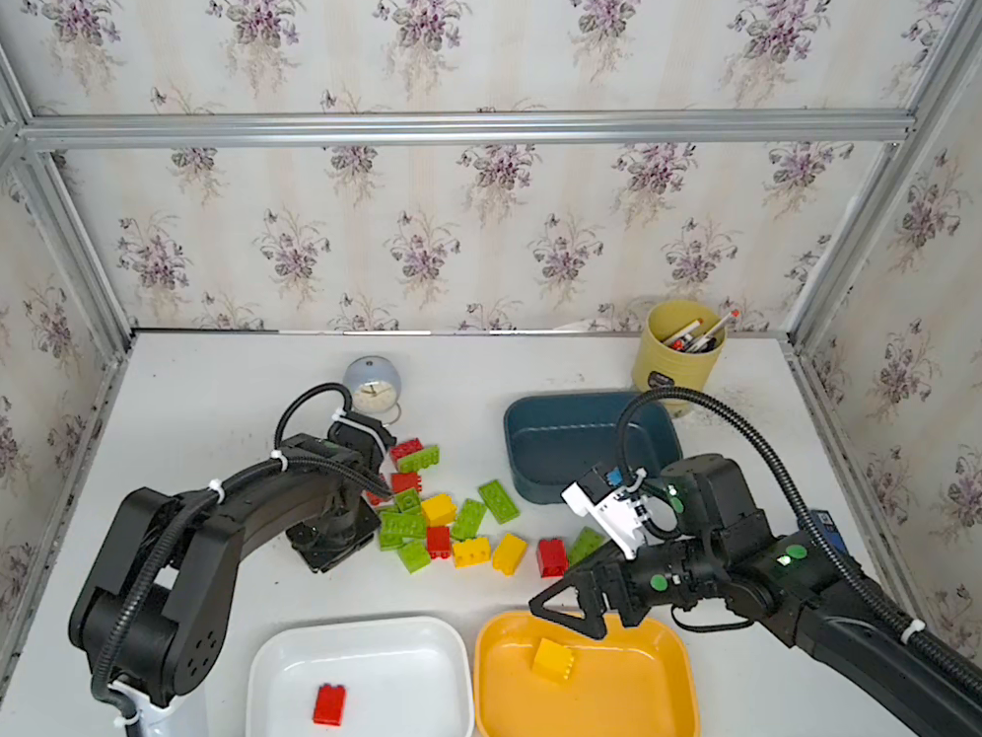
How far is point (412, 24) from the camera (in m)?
0.937
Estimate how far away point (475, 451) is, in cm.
107.4
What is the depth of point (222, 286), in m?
1.217
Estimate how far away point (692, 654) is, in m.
0.887
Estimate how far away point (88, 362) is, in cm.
119.1
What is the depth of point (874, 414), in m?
1.115
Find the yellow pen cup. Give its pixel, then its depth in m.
(680, 340), 1.098 m
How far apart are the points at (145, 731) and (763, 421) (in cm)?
96.5
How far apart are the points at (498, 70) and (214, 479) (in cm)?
71.7
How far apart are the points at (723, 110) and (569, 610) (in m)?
0.718
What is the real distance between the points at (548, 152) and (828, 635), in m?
0.782
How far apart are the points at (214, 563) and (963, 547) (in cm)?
94.5
